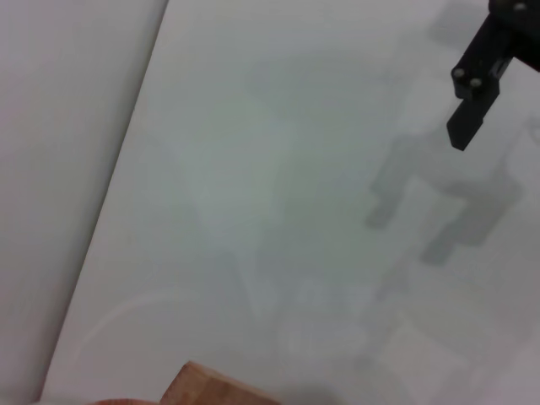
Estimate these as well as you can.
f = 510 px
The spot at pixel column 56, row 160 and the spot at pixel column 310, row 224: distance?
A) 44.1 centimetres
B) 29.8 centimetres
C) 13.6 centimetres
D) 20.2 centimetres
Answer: D
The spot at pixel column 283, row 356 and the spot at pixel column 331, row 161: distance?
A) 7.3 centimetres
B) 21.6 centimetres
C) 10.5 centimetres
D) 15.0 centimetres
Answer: D
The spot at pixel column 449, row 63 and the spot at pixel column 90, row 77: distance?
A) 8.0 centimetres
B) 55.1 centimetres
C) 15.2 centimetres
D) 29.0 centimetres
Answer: D
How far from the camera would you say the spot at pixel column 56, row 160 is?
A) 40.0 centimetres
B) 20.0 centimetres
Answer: A
